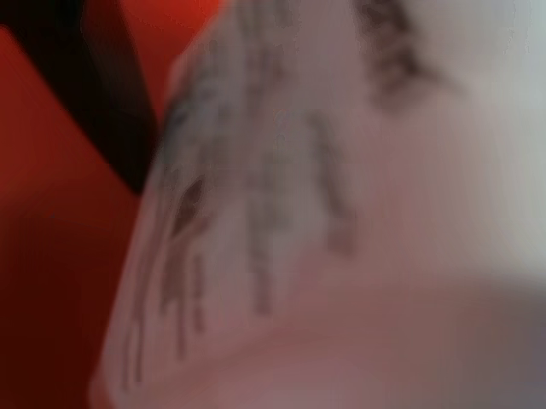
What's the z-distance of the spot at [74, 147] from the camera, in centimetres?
12 cm
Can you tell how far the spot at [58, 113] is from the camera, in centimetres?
12 cm
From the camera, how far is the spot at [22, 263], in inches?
4 in
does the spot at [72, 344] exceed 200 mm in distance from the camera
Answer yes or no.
no
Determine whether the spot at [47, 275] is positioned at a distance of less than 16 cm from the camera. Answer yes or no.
yes
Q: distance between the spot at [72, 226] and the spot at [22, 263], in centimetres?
1 cm
